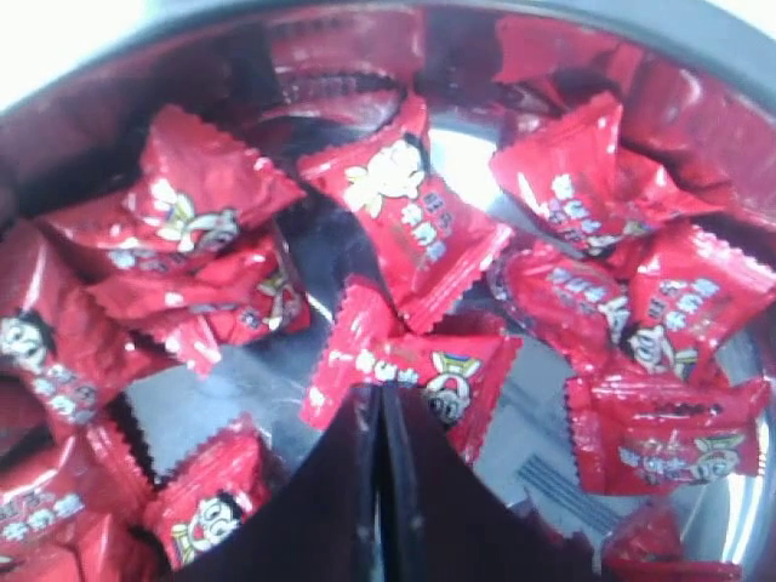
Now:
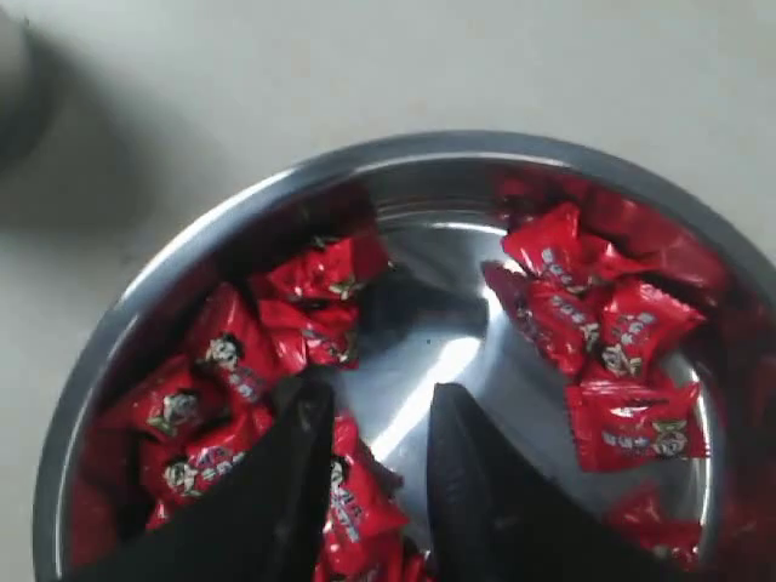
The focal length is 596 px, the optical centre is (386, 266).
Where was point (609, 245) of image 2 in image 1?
[659, 170]
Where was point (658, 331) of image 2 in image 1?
[724, 309]
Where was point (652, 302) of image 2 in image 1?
[716, 262]
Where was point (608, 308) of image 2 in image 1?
[645, 269]
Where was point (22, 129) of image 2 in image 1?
out of view
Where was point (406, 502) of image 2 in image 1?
hidden
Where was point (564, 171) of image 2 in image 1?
[612, 35]
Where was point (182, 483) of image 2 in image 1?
out of view
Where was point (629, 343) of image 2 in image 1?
[678, 327]
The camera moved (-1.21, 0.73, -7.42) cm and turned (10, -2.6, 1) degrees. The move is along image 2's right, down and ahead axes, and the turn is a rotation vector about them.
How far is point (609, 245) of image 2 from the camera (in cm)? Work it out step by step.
Match in image 1: (659, 170)
Lens distortion: small
With the camera's turn undone = (659, 170) rotated by (-10, 2.6, -1) degrees = (688, 269)
Disparity in x = 688 - 609 = 79 px
Pixels from centre = 688 - 386 = 302 px
Depth = (focal length · move right - pixels from centre · move ahead) / disparity = (596 · (-1.21) - 302 · (-7.42)) / 79 = (-721.16 - (-2240.84)) / 79 = 1519.68 / 79 = 19.2 cm
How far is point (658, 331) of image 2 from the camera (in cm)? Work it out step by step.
Match in image 1: (724, 309)
Lens distortion: small
With the camera's turn undone = (724, 309) rotated by (-10, 2.6, -1) degrees = (773, 412)
Disparity in x = 773 - 658 = 115 px
Pixels from centre = 773 - 386 = 387 px
Depth = (focal length · move right - pixels from centre · move ahead) / disparity = (596 · (-1.21) - 387 · (-7.42)) / 115 = (-721.16 - (-2871.54)) / 115 = 2150.38 / 115 = 18.7 cm
